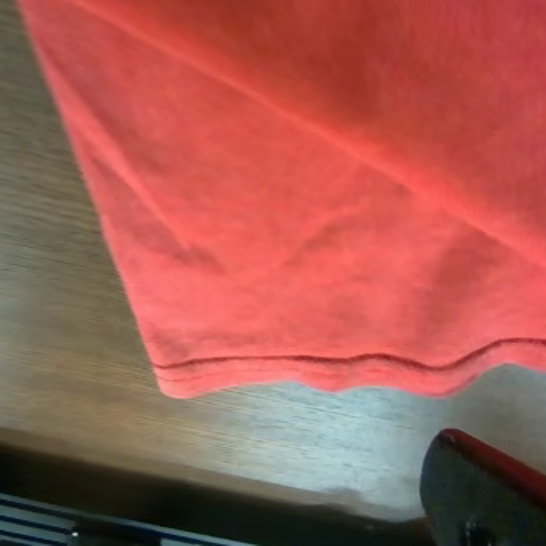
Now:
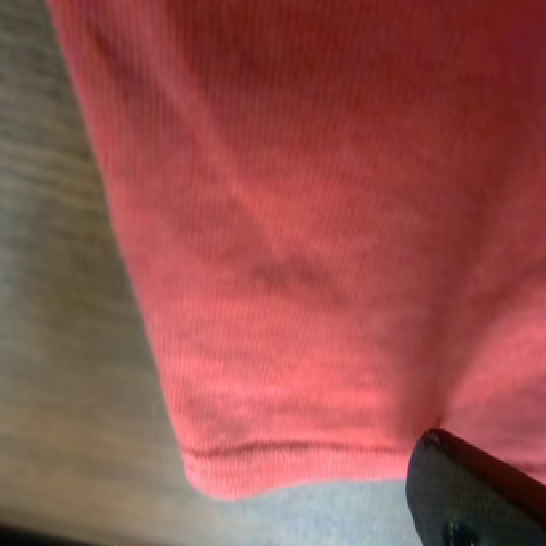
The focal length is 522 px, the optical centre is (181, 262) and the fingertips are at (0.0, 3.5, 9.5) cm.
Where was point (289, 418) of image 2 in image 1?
[212, 342]
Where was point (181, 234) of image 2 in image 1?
[137, 239]
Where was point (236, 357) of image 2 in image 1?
[176, 304]
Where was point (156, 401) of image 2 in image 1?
[138, 337]
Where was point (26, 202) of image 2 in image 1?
[64, 227]
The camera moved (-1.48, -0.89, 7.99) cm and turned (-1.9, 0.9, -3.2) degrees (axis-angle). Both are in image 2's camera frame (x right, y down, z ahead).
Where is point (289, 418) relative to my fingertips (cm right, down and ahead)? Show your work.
Same point in image 1: (212, 342)
Lens distortion: small
Corrected for the turn = (212, 342) rotated by (1.9, -0.9, 3.2) degrees = (200, 326)
Disparity in y = 326 − 418 = -92 px
Pixels from centre = 326 − 262 = 64 px
Depth = (focal length × move down − pixels from centre × move ahead) / disparity = (522 × (-0.89) − 64 × 7.99) / (-92) = (-464.58 − 511.36) / (-92) = -975.94 / (-92) = 10.6 cm
Right of the camera = (x − centre x) × depth / focal length = (289 − 181) × 10.6 / 522 = 2.2 cm
Down from the camera = (y − centre y) × depth / focal length = (418 − 262) × 10.6 / 522 = 3.2 cm
From the fingertips = (right, down, depth) − fingertips = (2.2, 3.2, 10.6) − (0.0, 3.5, 9.5) = (2.2, -0.3, 1.1) cm
Is that point where the fingertips would close? maybe
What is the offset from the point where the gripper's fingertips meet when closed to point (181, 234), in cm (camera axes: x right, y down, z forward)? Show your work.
Same point in image 1: (137, 239)
Lens distortion: small
Corrected for the turn = (137, 239) rotated by (1.9, -0.9, 3.2) degrees = (130, 219)
Disparity in x = 130 − 181 = -51 px
Pixels from centre = 130 − 181 = -51 px
Depth = (focal length × move right − pixels from centre × move ahead) / disparity = (522 × (-1.48) − (-51) × 7.99) / (-51) = (-772.56 − (-407.49)) / (-51) = -365.07 / (-51) = 7.2 cm
Right of the camera = (x − centre x) × depth / focal length = (181 − 181) × 7.2 / 522 = 0.0 cm
Down from the camera = (y − centre y) × depth / focal length = (234 − 262) × 7.2 / 522 = -0.4 cm
From the fingertips = (right, down, depth) − fingertips = (0.0, -0.4, 7.2) − (0.0, 3.5, 9.5) = (0.0, -3.9, -2.3) cm
Is that point where the fingertips would close? no
